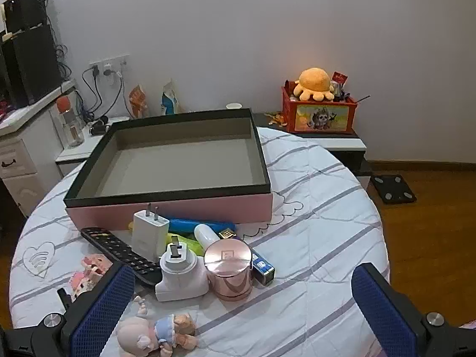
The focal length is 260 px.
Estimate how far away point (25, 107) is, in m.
0.879
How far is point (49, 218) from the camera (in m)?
0.346
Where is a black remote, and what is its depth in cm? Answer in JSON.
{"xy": [109, 244], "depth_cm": 28.7}
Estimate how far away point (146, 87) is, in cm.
124.0
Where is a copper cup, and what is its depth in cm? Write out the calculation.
Location: (226, 257)
Endpoints: (207, 270), (250, 269)
Span in the image = sqrt((250 - 207)^2 + (270 - 269)^2) = 43 px
Real span ≈ 4.0 cm
Depth = focal length * real span / span in the image = 260 * 4.0 / 43 = 24.2 cm
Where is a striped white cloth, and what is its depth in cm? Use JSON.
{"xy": [275, 356], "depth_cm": 20.4}
